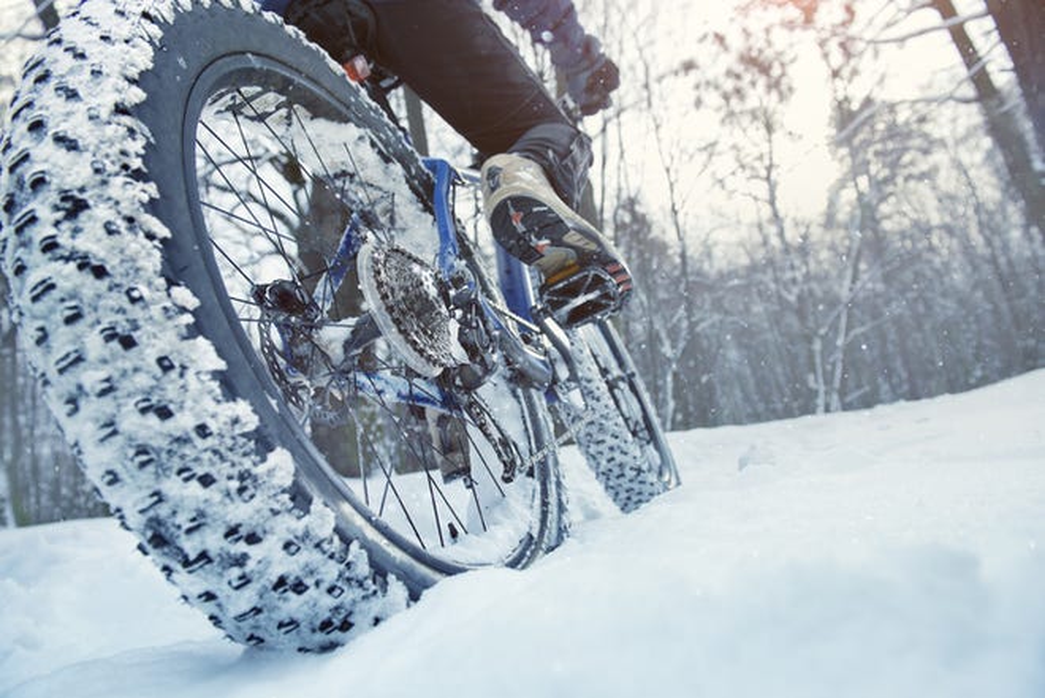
[request] what depth is the cyclist boot at
A. 162.3 centimeters
B. 35.0 centimeters
C. 58.3 centimeters
D. 97.3 centimeters
[reply] D
[request] I want to know how far the dark glove is from the camera.
A. 59.4 centimeters
B. 124.8 centimeters
C. 28.3 centimeters
[reply] B
[request] In this picture, how far from the camera is the bicycle cassette?
A. 81.5 centimeters
B. 123.1 centimeters
[reply] A
[request] depth from camera for the bicycle pedal
A. 105.5 centimeters
B. 193.9 centimeters
[reply] A
